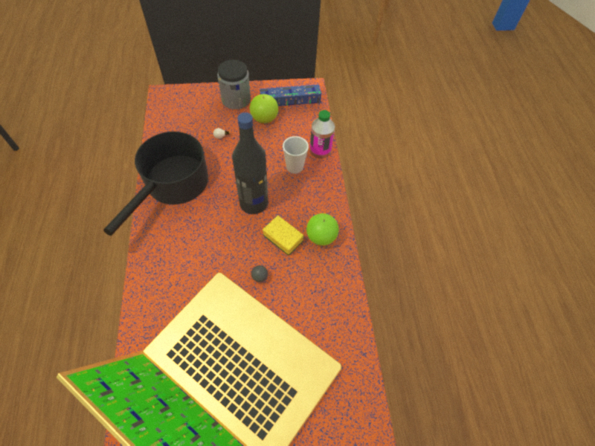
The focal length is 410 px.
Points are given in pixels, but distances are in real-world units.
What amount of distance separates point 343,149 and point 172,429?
162.8 centimetres

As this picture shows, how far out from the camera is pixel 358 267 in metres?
0.997

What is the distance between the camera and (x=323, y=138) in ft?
3.612

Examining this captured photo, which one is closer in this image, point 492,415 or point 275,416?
point 275,416

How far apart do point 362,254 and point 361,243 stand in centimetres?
5.5

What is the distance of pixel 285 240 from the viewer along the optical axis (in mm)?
994

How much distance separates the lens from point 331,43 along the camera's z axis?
253.1 cm

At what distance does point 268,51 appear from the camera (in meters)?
1.504

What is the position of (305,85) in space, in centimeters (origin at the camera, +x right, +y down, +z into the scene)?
(2.4, -42.2, 127.2)

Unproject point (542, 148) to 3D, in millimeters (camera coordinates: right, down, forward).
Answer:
(1264, -386, 2136)

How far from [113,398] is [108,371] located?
0.069m

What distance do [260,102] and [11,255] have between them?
4.310ft

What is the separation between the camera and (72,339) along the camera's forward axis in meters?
1.559

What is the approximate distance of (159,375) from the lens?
823 mm

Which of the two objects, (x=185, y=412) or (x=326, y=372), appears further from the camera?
(x=326, y=372)

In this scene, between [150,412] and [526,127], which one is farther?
[526,127]

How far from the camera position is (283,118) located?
1248 mm
